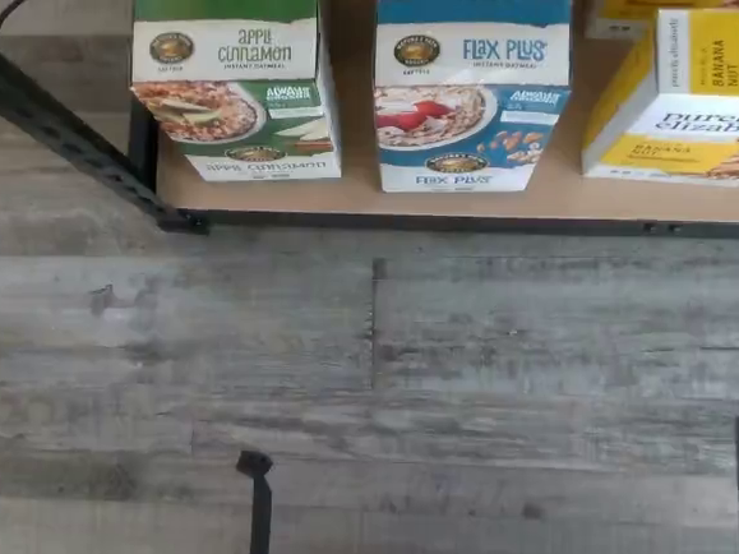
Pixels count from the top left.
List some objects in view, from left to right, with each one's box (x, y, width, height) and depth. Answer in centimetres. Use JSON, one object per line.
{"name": "green oatmeal box", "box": [131, 0, 210, 181], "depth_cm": 50.4}
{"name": "blue oatmeal box", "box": [374, 0, 197, 191], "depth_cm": 50.0}
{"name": "yellow cereal box", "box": [583, 9, 156, 177], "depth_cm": 50.8}

